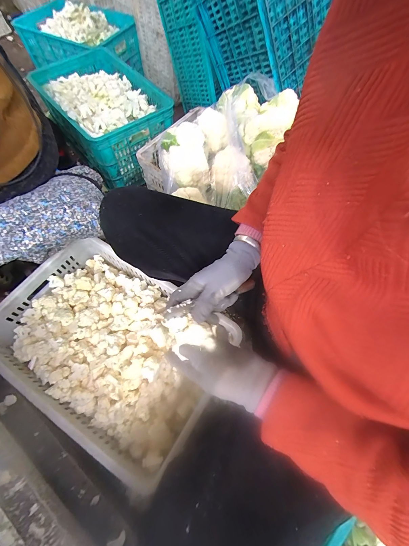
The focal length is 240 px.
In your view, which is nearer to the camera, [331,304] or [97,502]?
[331,304]

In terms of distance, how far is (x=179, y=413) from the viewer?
0.48 meters

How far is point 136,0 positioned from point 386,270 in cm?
155.9

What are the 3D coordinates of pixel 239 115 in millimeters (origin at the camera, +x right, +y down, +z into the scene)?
(107, -483, 736)

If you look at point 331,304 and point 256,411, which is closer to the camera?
point 331,304

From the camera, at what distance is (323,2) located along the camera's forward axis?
685mm

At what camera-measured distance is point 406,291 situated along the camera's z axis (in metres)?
0.15

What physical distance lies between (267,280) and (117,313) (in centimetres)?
45.4

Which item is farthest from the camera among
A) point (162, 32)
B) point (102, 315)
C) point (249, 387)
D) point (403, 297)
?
point (162, 32)

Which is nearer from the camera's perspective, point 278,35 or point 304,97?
point 304,97

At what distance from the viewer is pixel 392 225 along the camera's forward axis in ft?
0.42

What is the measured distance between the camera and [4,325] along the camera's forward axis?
59.6cm

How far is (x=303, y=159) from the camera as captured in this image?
181mm

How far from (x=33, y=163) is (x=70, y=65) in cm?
88.9

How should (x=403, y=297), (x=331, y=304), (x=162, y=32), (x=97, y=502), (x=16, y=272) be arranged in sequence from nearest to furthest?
(x=403, y=297) → (x=331, y=304) → (x=97, y=502) → (x=16, y=272) → (x=162, y=32)

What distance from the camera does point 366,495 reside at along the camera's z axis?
0.22 metres

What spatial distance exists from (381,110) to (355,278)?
11.0cm

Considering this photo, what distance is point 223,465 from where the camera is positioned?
0.30 metres

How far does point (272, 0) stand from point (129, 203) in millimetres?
685

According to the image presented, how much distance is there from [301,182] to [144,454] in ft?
1.83

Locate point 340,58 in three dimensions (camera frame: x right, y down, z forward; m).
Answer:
(0.087, -0.138, 0.154)

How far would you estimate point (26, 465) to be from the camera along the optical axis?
34.7 cm

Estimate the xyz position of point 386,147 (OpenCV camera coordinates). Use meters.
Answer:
(0.111, -0.076, 0.146)
